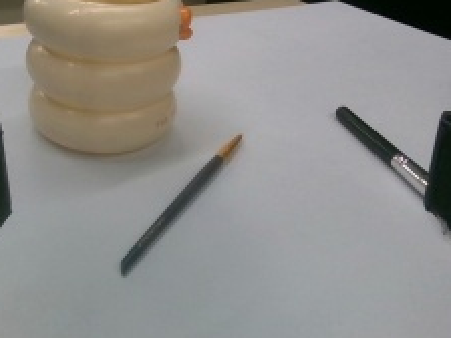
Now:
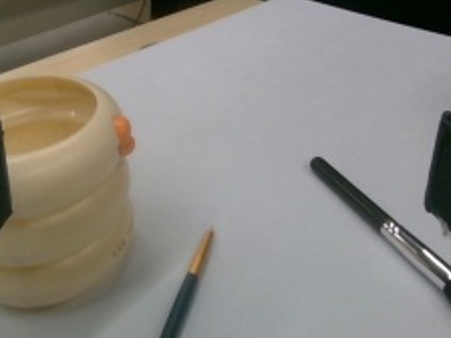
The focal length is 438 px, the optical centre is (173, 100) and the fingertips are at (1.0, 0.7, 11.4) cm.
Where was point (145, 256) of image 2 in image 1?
[180, 143]
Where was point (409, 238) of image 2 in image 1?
[415, 168]
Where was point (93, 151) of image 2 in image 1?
[156, 23]
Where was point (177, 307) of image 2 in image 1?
[202, 172]
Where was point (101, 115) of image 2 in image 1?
[169, 2]
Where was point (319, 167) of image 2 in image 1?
[343, 115]
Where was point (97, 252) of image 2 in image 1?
[142, 119]
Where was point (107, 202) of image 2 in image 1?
[158, 76]
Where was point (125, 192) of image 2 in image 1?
[173, 82]
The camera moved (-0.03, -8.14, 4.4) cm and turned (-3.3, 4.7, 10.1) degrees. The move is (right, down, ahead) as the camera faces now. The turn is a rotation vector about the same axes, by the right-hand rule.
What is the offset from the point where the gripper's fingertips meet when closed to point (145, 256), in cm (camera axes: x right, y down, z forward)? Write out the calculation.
Match in image 1: (180, 143)
Lens distortion: small
With the camera's turn undone = (180, 143) rotated by (3.3, -4.7, -10.1) degrees = (149, 119)
Shift in y = 119 - 256 = -137 px
Pixels from centre = 119 - 100 = 19 px
Depth = (focal length * move down - pixels from centre * move ahead) / shift = (438 * (-8.14) - 19 * 4.4) / (-137) = (-3565.32 - 83.6) / (-137) = -3648.92 / (-137) = 26.6 cm
Right of the camera = (x - centre x) * depth / focal length = (145 - 173) * 26.6 / 438 = -1.7 cm
Down from the camera = (y - centre y) * depth / focal length = (256 - 100) * 26.6 / 438 = 9.5 cm
Offset = (right, down, depth) - fingertips = (-1.7, 9.5, 26.6) - (1.0, 0.7, 11.4) = (-2.7, 8.8, 15.2) cm
Would the fingertips close on that exact spot? no
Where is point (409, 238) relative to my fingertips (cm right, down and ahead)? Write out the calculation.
Match in image 1: (415, 168)
Lens distortion: small
With the camera's turn undone = (415, 168) rotated by (3.3, -4.7, -10.1) degrees = (375, 102)
Shift in y = 102 - 238 = -136 px
Pixels from centre = 102 - 100 = 2 px
Depth = (focal length * move down - pixels from centre * move ahead) / shift = (438 * (-8.14) - 2 * 4.4) / (-136) = (-3565.32 - 8.8) / (-136) = -3574.12 / (-136) = 26.3 cm
Right of the camera = (x - centre x) * depth / focal length = (409 - 173) * 26.3 / 438 = 14.2 cm
Down from the camera = (y - centre y) * depth / focal length = (238 - 100) * 26.3 / 438 = 8.3 cm
Offset = (right, down, depth) - fingertips = (14.2, 8.3, 26.3) - (1.0, 0.7, 11.4) = (13.2, 7.6, 14.9) cm
Would the fingertips close on that exact spot? no
